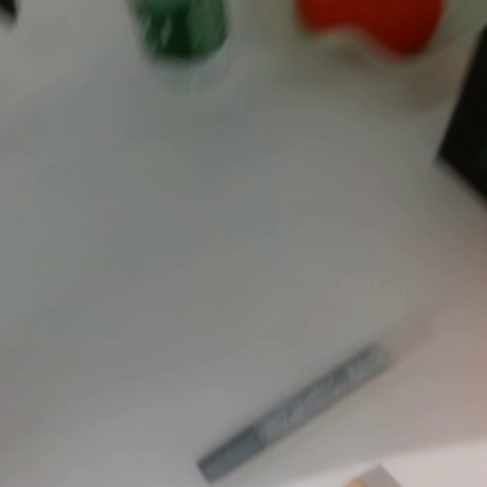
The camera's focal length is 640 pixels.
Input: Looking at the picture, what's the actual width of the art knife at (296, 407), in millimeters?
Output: Just about 15 mm.
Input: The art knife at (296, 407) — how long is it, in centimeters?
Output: Roughly 11.0 cm at its longest.
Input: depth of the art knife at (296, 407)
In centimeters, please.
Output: It's roughly 31.5 cm from the lens.
